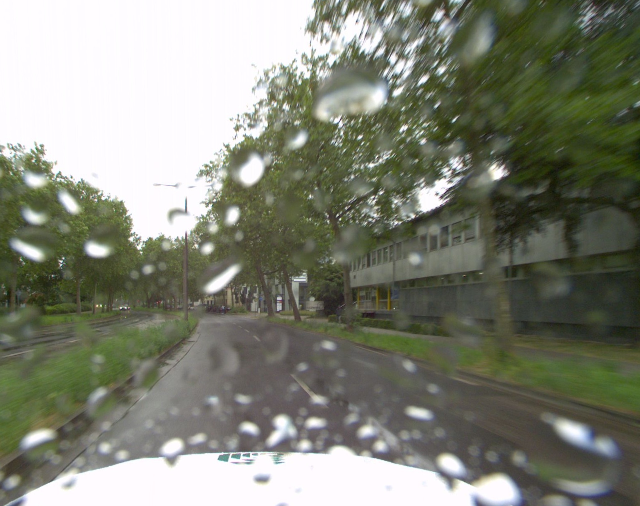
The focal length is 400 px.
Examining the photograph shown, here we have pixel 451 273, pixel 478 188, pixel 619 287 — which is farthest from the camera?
pixel 451 273

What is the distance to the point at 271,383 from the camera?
309 inches

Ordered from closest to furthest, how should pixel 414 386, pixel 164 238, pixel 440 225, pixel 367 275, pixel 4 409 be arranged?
1. pixel 4 409
2. pixel 414 386
3. pixel 440 225
4. pixel 367 275
5. pixel 164 238

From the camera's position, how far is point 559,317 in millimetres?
22032

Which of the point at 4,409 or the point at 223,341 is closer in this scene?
the point at 4,409

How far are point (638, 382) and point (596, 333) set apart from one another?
1504 cm

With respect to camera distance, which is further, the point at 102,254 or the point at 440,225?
the point at 102,254

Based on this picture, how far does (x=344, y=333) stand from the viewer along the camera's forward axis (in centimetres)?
1901

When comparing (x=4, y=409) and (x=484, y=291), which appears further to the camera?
(x=484, y=291)

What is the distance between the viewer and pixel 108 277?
195 feet

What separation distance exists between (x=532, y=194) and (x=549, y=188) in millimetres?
3670

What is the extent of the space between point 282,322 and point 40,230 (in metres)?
20.9

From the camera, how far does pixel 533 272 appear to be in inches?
945

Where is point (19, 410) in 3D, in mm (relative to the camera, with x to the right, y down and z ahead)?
(-3285, 1673, 3754)

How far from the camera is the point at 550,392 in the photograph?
7.32 m

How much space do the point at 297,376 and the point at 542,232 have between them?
48.4ft

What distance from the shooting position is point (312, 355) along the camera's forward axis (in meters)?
12.7

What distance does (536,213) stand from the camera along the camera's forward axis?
18470mm

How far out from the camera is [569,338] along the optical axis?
2092 cm

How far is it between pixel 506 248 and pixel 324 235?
17.8m

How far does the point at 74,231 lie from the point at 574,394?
3234 centimetres

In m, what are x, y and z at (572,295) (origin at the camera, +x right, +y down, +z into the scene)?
(11.52, 2.11, 21.47)

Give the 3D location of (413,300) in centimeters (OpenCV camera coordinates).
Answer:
(763, 411, 3671)
